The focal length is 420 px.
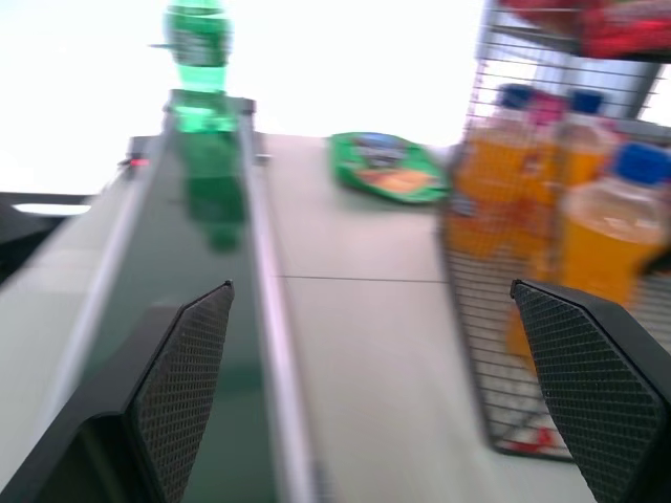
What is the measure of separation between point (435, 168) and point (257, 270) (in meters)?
0.38

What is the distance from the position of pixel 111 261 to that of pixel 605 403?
0.25 metres

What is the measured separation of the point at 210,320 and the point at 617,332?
77mm

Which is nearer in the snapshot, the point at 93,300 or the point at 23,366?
the point at 93,300

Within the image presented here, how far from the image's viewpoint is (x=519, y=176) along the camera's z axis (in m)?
0.36

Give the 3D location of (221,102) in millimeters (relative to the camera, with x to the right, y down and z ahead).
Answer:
(-136, -183, 498)

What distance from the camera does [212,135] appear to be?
0.45 m

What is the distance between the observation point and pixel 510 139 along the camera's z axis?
354 millimetres

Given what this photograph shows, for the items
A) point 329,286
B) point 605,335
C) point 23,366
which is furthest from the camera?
point 329,286

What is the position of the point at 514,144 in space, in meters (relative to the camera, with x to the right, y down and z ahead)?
(0.154, -0.094, 0.354)

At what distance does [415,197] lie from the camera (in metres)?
0.48

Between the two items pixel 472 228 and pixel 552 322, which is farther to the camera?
pixel 472 228

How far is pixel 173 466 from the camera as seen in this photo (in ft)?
0.22

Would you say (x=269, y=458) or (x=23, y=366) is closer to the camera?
(x=269, y=458)

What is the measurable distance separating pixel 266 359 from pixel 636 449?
0.490 ft

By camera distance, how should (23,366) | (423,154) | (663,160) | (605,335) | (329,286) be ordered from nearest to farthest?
(605,335) < (663,160) < (23,366) < (329,286) < (423,154)

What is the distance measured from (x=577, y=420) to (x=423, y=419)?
18.9cm

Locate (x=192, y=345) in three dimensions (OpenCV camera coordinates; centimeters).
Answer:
(-2.7, 1.7, 7.8)

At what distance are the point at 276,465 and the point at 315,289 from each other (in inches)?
8.26

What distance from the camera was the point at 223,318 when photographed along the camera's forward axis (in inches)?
3.84

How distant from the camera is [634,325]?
0.07m

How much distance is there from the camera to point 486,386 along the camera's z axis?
0.28m

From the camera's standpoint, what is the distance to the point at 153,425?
6.2 centimetres
